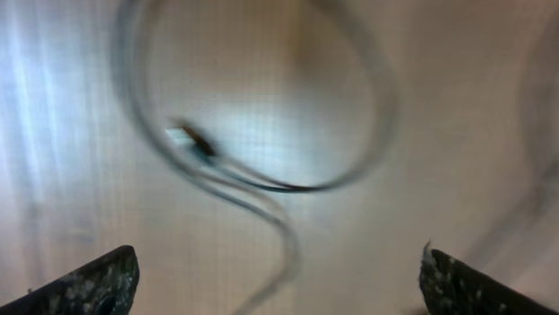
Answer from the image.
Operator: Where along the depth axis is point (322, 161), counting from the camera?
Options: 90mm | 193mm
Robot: 193mm
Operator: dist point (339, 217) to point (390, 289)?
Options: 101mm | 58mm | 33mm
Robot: 101mm
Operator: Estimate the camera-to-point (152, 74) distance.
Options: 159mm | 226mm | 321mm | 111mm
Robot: 159mm
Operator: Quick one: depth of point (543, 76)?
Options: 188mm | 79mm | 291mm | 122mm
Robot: 188mm
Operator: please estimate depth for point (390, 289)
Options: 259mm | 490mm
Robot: 259mm
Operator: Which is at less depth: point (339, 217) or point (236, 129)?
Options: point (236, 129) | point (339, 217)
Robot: point (236, 129)
